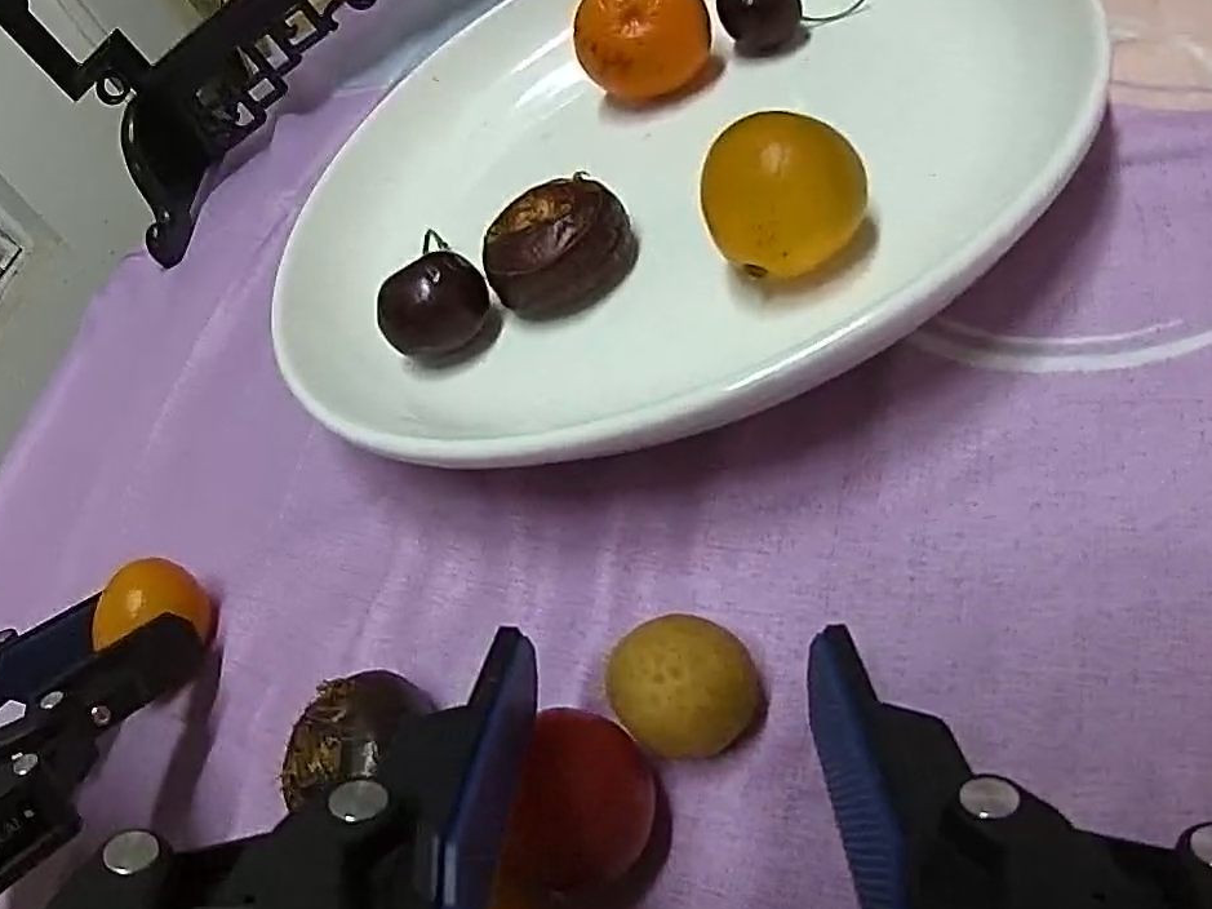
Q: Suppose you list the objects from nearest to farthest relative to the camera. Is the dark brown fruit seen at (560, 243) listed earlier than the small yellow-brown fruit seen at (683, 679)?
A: no
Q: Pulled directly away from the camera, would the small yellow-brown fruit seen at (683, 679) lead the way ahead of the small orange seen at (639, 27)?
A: no
